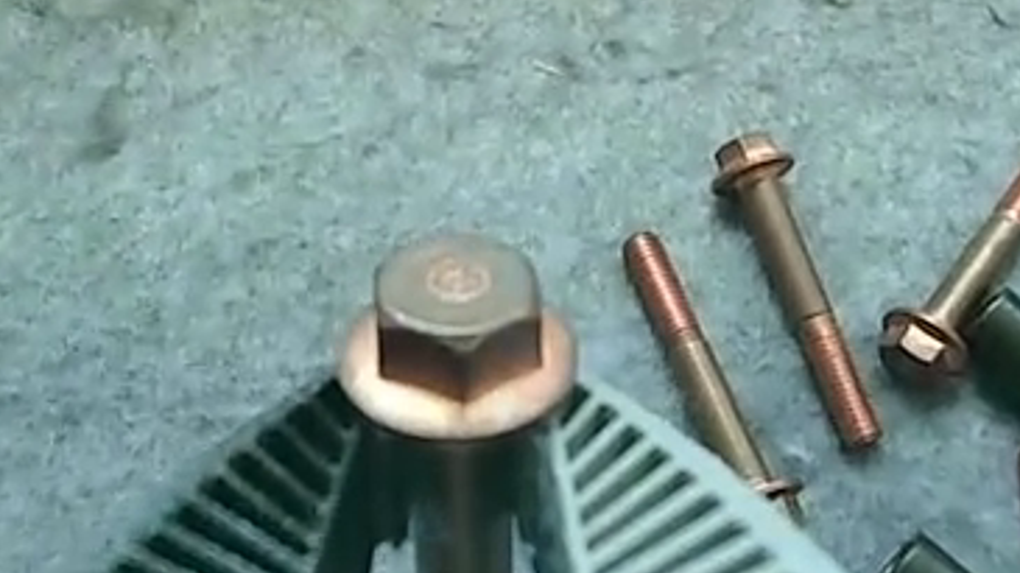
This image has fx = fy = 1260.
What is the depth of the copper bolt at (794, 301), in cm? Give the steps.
True size ≈ 7.4 cm
Edge pixels: (740, 137), (842, 444)
Size in pixels = √((842 − 740)² + (444 − 137)²) = 324 px
Distance = focal length × true size ÷ size in pixels = 1260 × 7.4 ÷ 324 = 28.8 cm
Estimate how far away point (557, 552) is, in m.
0.099
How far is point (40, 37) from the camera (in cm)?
33.5
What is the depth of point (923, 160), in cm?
31.4
